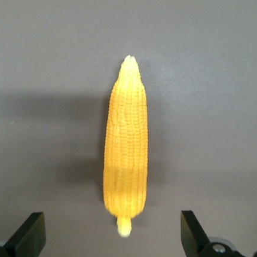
Am I, at my fingertips, closer than 20 cm to the corn at pixel column 125, row 159?
Answer: yes
